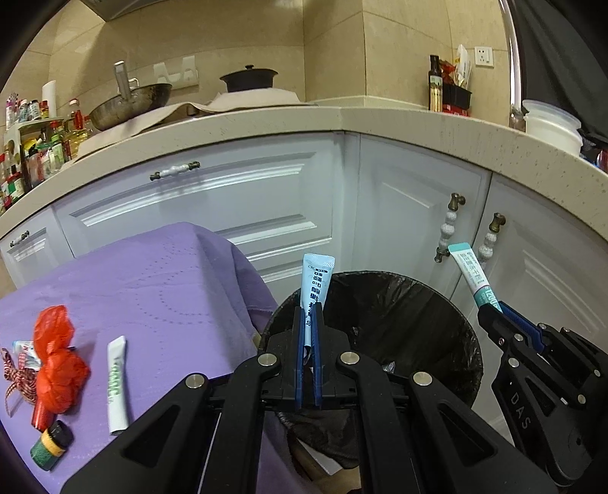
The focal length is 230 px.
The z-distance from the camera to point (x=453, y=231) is 299 mm.
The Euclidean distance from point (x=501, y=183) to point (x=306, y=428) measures 367 mm.
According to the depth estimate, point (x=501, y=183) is 219 mm from the camera.
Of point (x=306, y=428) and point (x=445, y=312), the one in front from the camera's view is point (x=306, y=428).
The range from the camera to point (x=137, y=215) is 444 mm.
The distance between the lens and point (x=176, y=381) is 136 mm.
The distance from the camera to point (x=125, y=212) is 426 mm.
